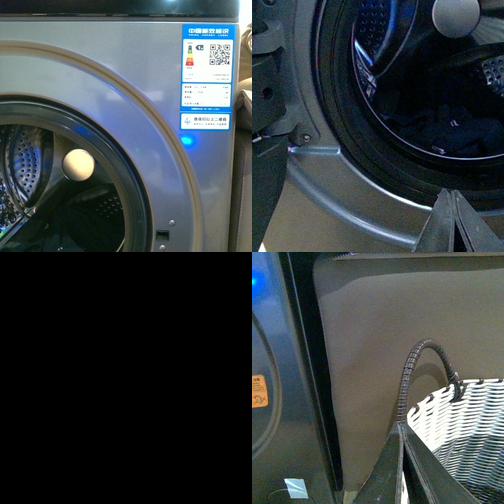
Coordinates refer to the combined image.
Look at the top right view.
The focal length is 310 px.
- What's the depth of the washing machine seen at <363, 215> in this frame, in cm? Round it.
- About 43 cm.
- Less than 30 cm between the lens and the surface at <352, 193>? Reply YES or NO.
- NO
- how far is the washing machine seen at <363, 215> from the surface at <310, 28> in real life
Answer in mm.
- The distance is about 254 mm.
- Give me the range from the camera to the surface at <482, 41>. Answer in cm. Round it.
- Somewhere near 73 cm.
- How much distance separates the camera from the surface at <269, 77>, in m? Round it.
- I'd estimate 0.29 m.
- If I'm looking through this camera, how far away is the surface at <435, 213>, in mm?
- Roughly 81 mm from the viewpoint.
